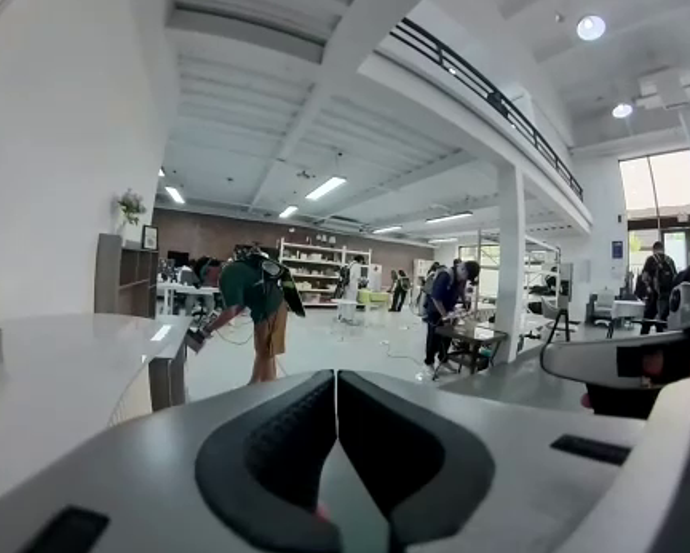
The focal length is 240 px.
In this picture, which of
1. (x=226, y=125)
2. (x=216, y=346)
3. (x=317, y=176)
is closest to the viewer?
(x=226, y=125)

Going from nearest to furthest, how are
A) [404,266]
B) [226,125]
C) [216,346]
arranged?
1. [226,125]
2. [216,346]
3. [404,266]

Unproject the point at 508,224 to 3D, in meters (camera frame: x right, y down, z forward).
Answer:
(1.850, -0.558, 2.409)

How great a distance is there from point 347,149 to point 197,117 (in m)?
1.851

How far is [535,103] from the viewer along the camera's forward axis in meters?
2.886

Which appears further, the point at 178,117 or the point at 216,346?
the point at 216,346

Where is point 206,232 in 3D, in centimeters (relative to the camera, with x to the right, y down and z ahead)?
(-261.9, -80.8, 414.0)

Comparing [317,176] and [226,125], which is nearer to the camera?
[226,125]

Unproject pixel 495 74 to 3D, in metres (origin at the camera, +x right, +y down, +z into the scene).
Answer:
(2.220, -2.852, 2.496)

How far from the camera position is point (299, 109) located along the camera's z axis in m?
2.060

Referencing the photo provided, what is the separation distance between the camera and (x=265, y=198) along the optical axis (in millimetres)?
4316

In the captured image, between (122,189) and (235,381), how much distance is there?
78.48 inches

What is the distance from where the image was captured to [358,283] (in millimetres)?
4548

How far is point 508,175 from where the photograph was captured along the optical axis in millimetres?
2354

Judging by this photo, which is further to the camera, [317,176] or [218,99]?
[317,176]

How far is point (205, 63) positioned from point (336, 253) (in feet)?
11.942

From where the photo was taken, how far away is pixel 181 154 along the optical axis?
2846 millimetres

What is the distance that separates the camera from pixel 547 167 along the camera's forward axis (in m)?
2.602

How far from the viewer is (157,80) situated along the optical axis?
1.053 metres

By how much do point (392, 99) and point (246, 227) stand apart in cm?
353.7

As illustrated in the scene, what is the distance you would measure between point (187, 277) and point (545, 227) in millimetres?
6904

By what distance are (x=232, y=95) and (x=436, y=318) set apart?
3163 mm

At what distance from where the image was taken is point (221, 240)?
13.889ft
